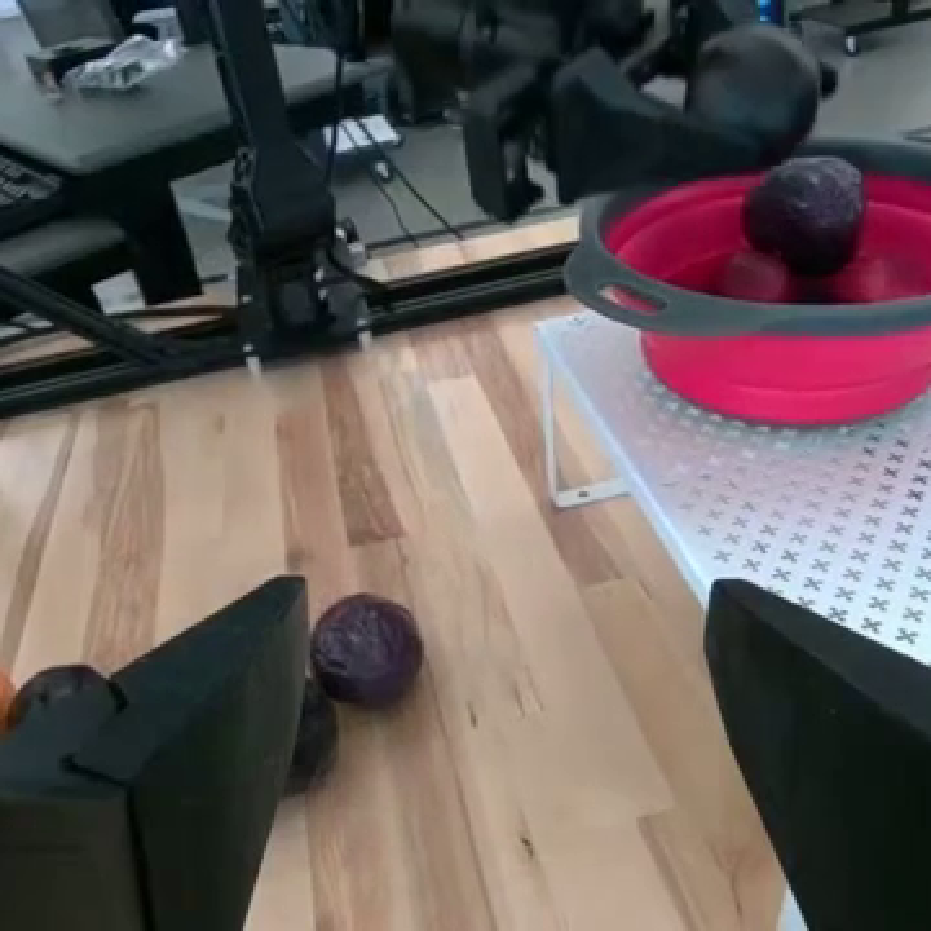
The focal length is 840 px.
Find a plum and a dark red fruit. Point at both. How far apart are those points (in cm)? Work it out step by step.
Plum: at (805, 205), depth ≈ 40.8 cm
Dark red fruit: at (363, 645), depth ≈ 44.2 cm
Offset across the image ≈ 31.2 cm
Depth offset = 44.2 − 40.8 = 3.4 cm
Straight-line distance = √(offset across the image² + depth offset²) = √(31.2² + 3.4²) = 31.4 cm
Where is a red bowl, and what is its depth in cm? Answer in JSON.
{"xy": [777, 363], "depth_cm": 34.7}
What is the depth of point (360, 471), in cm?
64.6
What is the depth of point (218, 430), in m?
0.721
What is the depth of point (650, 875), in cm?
37.3
